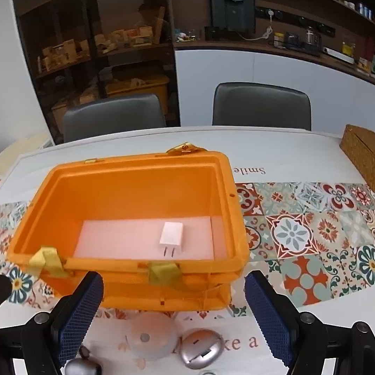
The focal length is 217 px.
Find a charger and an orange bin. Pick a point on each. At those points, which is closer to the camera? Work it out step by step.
Charger: at (171, 236), depth ≈ 35.3 cm
Orange bin: at (227, 220), depth ≈ 24.2 cm
Comparison: 24.2 < 35.3
Closer to the camera: orange bin
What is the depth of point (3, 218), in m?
0.475
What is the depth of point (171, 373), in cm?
24.3
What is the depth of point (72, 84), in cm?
117.6
